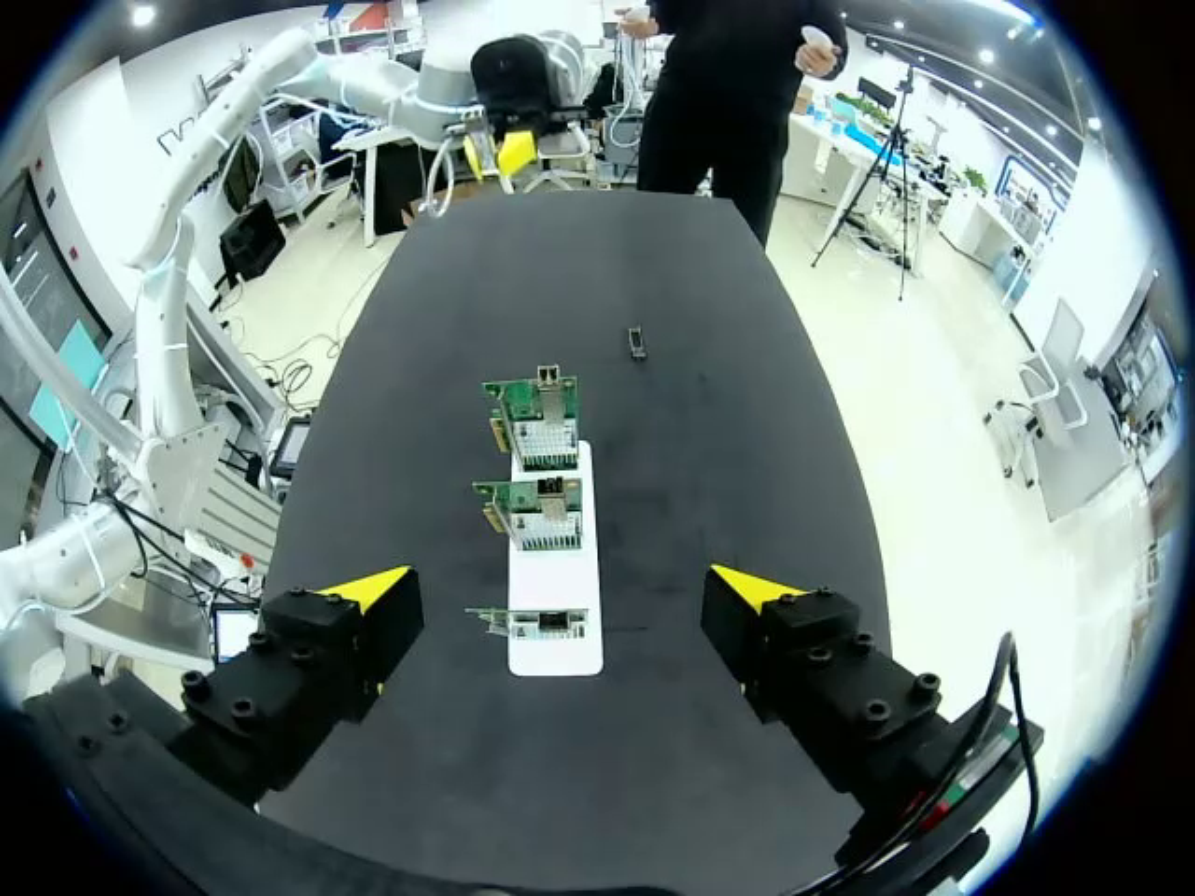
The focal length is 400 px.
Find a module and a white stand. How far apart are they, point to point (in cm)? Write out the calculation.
Module: pixel (533, 420), depth ≈ 30.4 cm
White stand: pixel (549, 579), depth ≈ 33.5 cm
Gap across the image ≈ 14.0 cm
Depth gap = 33.5 - 30.4 = 3.1 cm
Straight-line distance = √(gap across the image² + depth gap²) = √(14.0² + 3.1²) = 14.3 cm
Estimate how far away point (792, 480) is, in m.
0.372
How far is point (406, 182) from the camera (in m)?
1.811
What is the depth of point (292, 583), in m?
0.329
